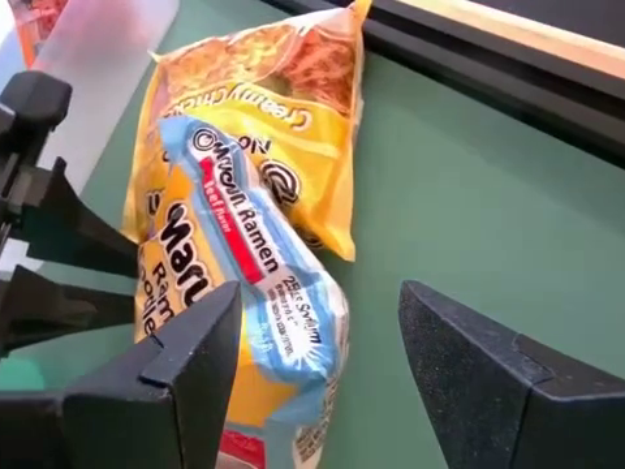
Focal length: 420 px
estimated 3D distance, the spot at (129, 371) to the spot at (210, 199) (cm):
11
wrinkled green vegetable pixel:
Wrinkled green vegetable not visible.
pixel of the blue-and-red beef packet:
(245, 266)
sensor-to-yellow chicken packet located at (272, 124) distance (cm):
18
